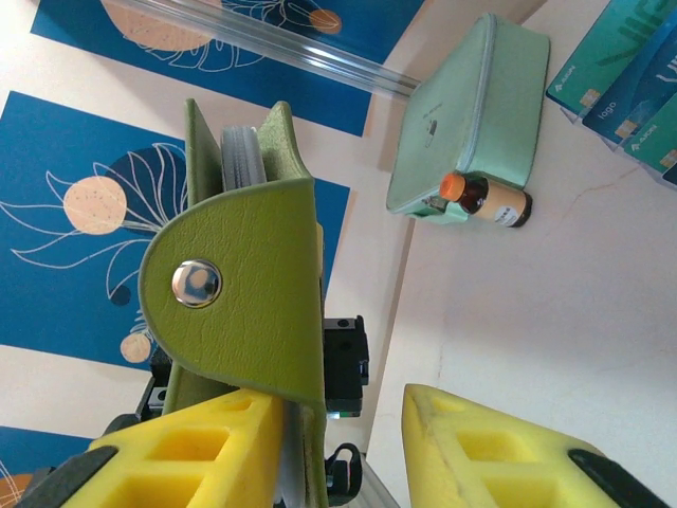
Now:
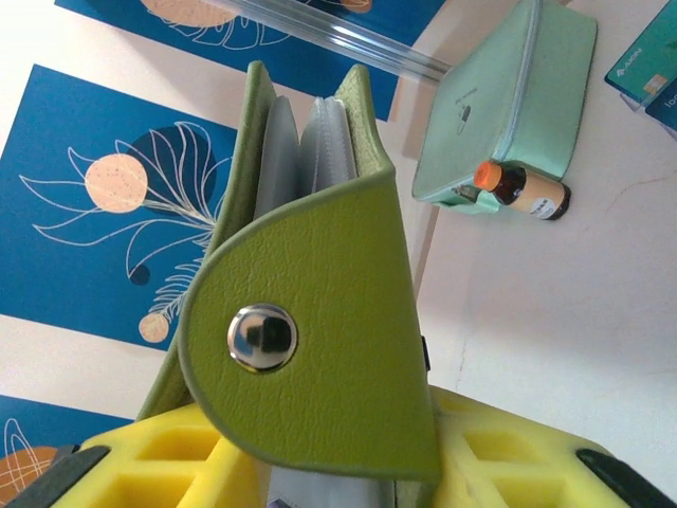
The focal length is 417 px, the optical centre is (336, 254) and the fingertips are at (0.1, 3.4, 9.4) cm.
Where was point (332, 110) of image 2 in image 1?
[246, 136]
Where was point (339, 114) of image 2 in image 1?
[251, 139]
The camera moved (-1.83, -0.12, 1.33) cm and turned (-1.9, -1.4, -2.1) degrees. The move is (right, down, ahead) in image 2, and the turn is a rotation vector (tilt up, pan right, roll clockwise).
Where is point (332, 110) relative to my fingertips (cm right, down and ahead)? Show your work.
In image 1: (246, 136)
Lens distortion: small
Corrected for the turn = (246, 136) rotated by (1.9, 1.4, 2.1) degrees = (260, 118)
Parallax in x = 260 - 332 = -72 px
Pixels from centre = 260 - 336 = -76 px
Depth = (focal length · move right - pixels from centre · move ahead) / parallax = (417 · (-1.83) - (-76) · 1.33) / (-72) = (-763.11 - (-101.08)) / (-72) = -662.03 / (-72) = 9.2 cm
Right of the camera = (x - centre x) · depth / focal length = (332 - 336) · 9.2 / 417 = -0.1 cm
Down from the camera = (y - centre y) · depth / focal length = (110 - 254) · 9.2 / 417 = -3.2 cm
From the fingertips = (right, down, depth) - fingertips = (-0.1, -3.2, 9.2) - (0.1, 3.4, 9.4) = (-0.2, -6.6, -0.2) cm
Between the fingers? no
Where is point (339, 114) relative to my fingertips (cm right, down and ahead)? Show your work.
In image 1: (251, 139)
Lens distortion: small
Corrected for the turn = (251, 139) rotated by (1.9, 1.4, 2.1) degrees = (265, 122)
Parallax in x = 265 - 339 = -74 px
Pixels from centre = 265 - 336 = -71 px
Depth = (focal length · move right - pixels from centre · move ahead) / parallax = (417 · (-1.83) - (-71) · 1.33) / (-74) = (-763.11 - (-94.43)) / (-74) = -668.68 / (-74) = 9.0 cm
Right of the camera = (x - centre x) · depth / focal length = (339 - 336) · 9.0 / 417 = 0.1 cm
Down from the camera = (y - centre y) · depth / focal length = (114 - 254) · 9.0 / 417 = -3.0 cm
From the fingertips = (right, down, depth) - fingertips = (0.1, -3.0, 9.0) - (0.1, 3.4, 9.4) = (0.0, -6.4, -0.4) cm
Between the fingers? no
